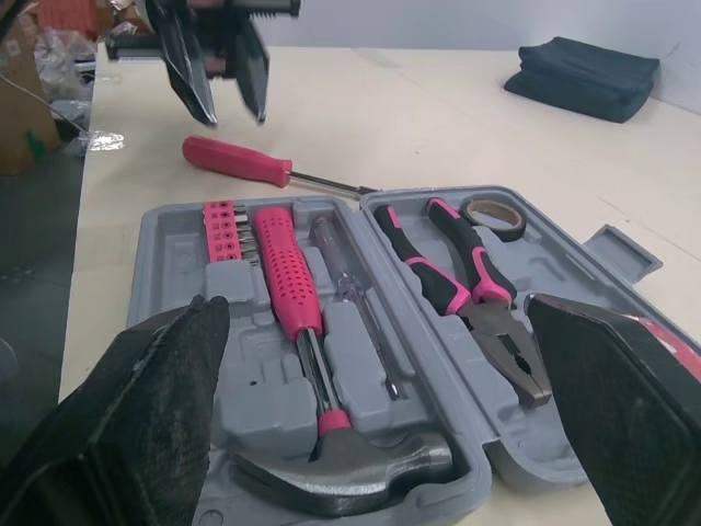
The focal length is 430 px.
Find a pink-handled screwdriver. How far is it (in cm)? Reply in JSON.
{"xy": [236, 160], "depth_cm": 32.2}
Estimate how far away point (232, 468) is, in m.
0.144
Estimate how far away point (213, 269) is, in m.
0.206
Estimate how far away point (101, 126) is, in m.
0.386
